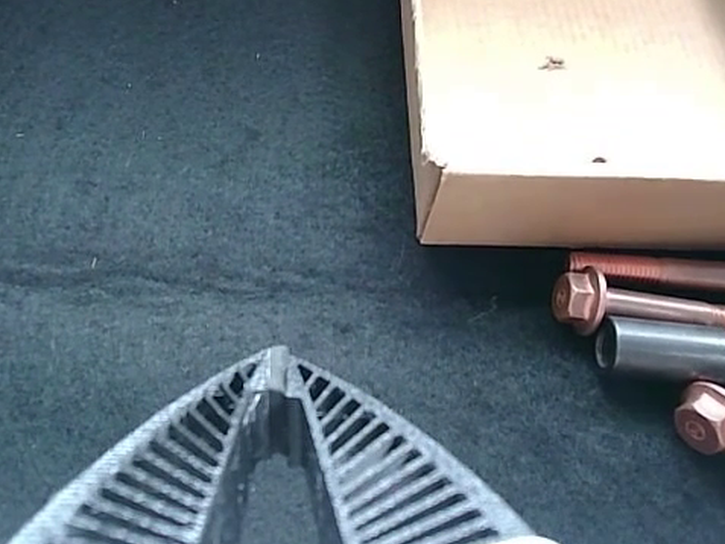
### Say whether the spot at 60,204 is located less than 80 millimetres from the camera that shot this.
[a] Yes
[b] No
[b] No

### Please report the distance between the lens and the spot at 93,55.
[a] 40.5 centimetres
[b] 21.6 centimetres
[b] 21.6 centimetres

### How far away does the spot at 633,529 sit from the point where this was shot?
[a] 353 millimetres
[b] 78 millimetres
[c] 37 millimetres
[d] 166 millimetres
[d] 166 millimetres

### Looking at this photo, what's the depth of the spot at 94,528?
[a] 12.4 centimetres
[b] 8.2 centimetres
[b] 8.2 centimetres

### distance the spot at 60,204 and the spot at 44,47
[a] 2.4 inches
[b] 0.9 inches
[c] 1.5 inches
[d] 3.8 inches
[a] 2.4 inches

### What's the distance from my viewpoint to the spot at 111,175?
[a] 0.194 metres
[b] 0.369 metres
[a] 0.194 metres

